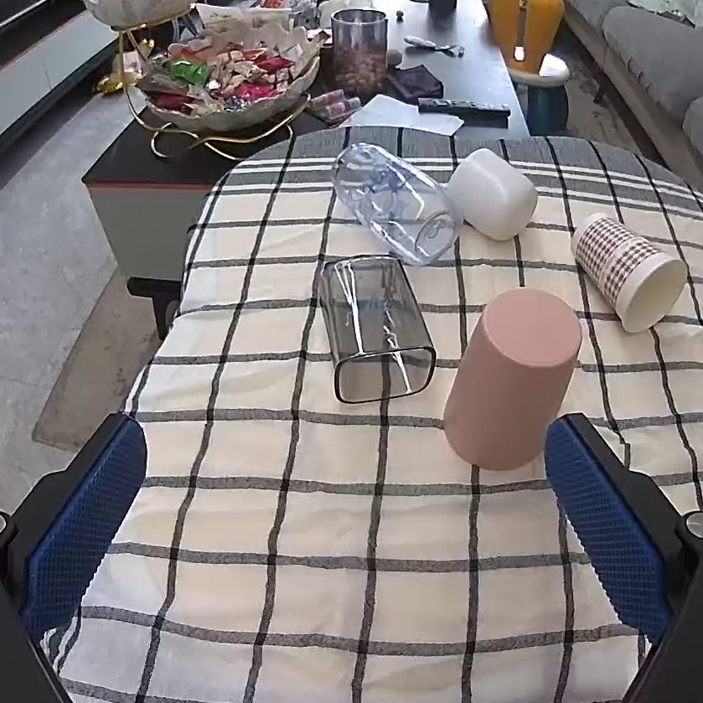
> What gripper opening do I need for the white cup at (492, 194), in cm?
around 8.3 cm
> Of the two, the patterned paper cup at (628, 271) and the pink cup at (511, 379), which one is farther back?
the patterned paper cup
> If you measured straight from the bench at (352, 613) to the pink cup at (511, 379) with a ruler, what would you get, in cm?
around 16.1 cm
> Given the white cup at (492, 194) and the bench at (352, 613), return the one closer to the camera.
the bench
